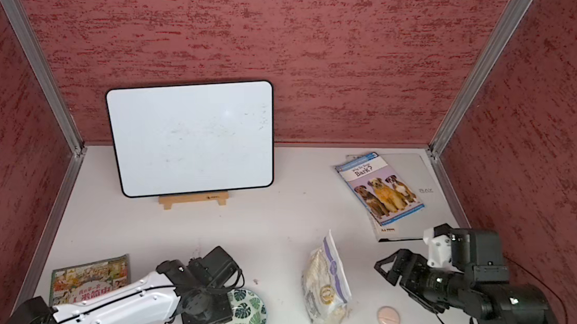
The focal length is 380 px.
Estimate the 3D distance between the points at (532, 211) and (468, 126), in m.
0.338
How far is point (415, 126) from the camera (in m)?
1.215
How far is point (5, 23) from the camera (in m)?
0.907
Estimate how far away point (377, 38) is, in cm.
98.0
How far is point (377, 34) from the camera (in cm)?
96.8
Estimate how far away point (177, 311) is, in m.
0.604
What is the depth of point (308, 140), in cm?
126.7
